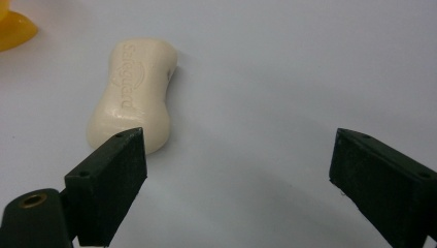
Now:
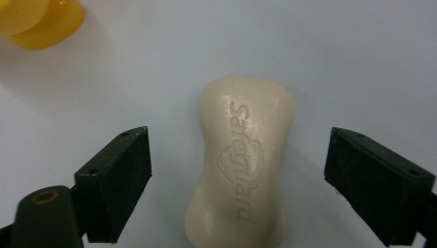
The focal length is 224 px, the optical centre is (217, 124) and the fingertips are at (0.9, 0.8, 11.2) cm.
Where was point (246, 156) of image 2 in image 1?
[131, 71]
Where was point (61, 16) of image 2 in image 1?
[19, 29]
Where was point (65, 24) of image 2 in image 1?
[21, 34]
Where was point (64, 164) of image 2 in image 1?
out of view
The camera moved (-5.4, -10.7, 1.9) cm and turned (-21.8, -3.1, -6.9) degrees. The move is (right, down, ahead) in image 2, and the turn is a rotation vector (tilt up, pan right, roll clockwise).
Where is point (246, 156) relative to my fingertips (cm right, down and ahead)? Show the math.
Match in image 1: (131, 71)
Lens distortion: small
With the camera's turn undone = (131, 71) rotated by (21.8, 3.1, 6.9) degrees = (143, -43)
Shift in y = -43 - 156 = -199 px
Pixels from centre = -43 - 124 = -167 px
Depth = (focal length * move down - pixels from centre * move ahead) / shift = (224 * (-10.7) - (-167) * 1.9) / (-199) = (-2396.8 - (-317.3)) / (-199) = -2079.5 / (-199) = 10.4 cm
Right of the camera = (x - centre x) * depth / focal length = (246 - 217) * 10.4 / 224 = 1.3 cm
Down from the camera = (y - centre y) * depth / focal length = (156 - 124) * 10.4 / 224 = 1.5 cm
Offset = (right, down, depth) - fingertips = (1.3, 1.5, 10.4) - (0.9, 0.8, 11.2) = (0.4, 0.7, -0.8) cm
Would closing now pinch that exact spot? yes
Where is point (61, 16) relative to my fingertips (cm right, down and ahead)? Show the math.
Match in image 1: (19, 29)
Lens distortion: small
With the camera's turn undone = (19, 29) rotated by (21.8, 3.1, 6.9) degrees = (4, -121)
Shift in y = -121 - 16 = -137 px
Pixels from centre = -121 - 124 = -245 px
Depth = (focal length * move down - pixels from centre * move ahead) / shift = (224 * (-10.7) - (-245) * 1.9) / (-137) = (-2396.8 - (-465.5)) / (-137) = -1931.3 / (-137) = 14.1 cm
Right of the camera = (x - centre x) * depth / focal length = (61 - 217) * 14.1 / 224 = -9.8 cm
Down from the camera = (y - centre y) * depth / focal length = (16 - 124) * 14.1 / 224 = -6.8 cm
Offset = (right, down, depth) - fingertips = (-9.8, -6.8, 14.1) - (0.9, 0.8, 11.2) = (-10.7, -7.6, 2.9) cm
Would closing now pinch that exact spot? no
